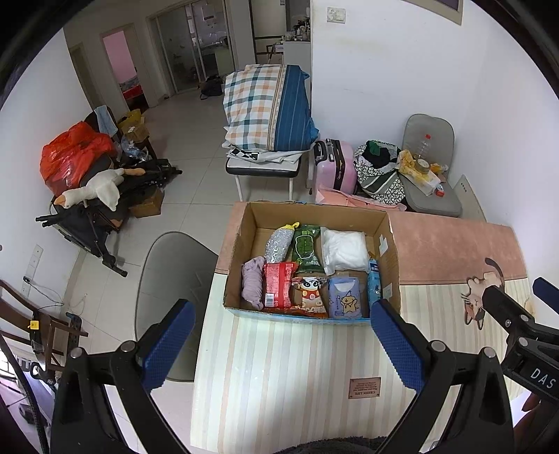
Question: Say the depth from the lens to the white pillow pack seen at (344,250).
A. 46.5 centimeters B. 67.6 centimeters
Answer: A.

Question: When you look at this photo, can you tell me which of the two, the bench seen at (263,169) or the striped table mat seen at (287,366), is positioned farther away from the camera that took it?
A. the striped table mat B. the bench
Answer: B.

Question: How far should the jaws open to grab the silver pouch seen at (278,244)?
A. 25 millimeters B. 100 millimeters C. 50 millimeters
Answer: C.

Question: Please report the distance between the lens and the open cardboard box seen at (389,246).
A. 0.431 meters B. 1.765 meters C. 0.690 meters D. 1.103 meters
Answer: A.

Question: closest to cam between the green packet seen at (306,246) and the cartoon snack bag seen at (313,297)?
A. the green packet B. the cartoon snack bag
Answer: B.

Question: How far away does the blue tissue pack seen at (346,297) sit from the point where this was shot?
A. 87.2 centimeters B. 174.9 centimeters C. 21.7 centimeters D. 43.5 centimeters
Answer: D.

